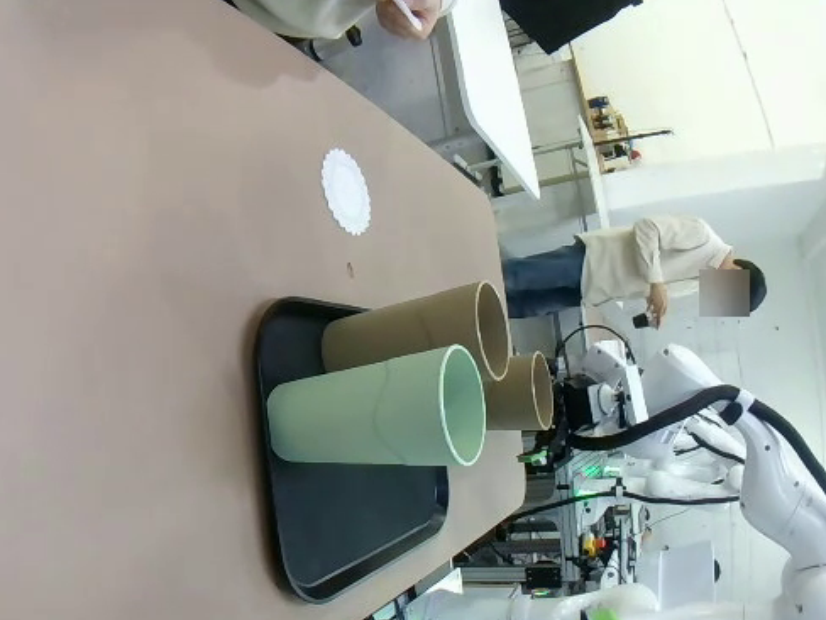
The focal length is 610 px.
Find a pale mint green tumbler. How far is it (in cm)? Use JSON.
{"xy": [408, 410], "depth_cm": 40.9}
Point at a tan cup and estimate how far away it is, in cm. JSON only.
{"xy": [464, 314], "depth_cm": 48.6}
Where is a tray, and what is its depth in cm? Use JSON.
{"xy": [341, 517], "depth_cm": 56.5}
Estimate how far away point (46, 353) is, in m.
0.31
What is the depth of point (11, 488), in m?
0.28
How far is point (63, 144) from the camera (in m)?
0.32
